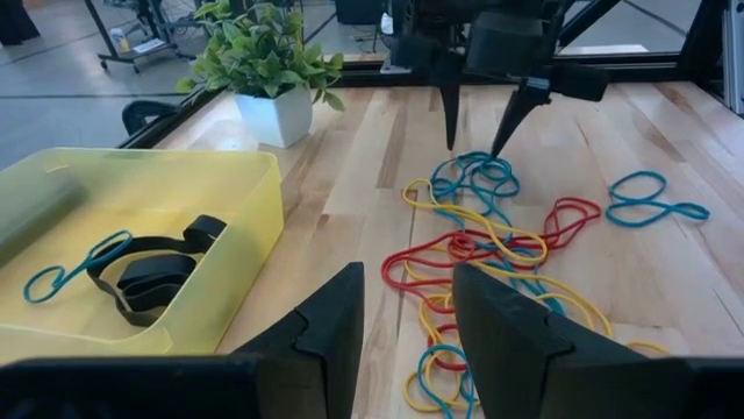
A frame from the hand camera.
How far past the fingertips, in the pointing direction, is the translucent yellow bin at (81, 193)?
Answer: 271 mm.
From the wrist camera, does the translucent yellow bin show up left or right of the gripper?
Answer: Left.
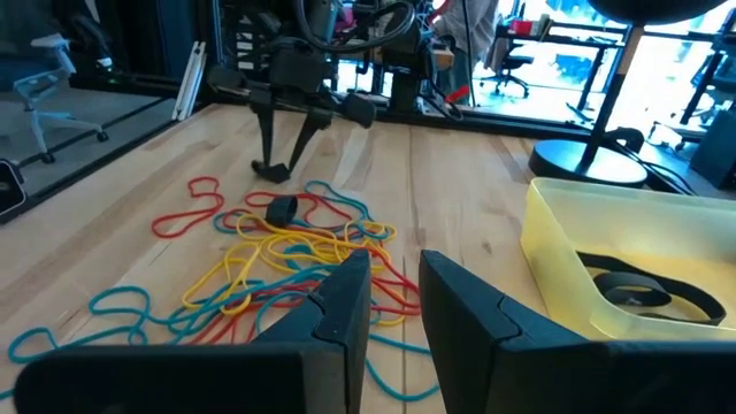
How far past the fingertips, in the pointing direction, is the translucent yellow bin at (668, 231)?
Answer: 252 mm.
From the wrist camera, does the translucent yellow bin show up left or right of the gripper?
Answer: Right.
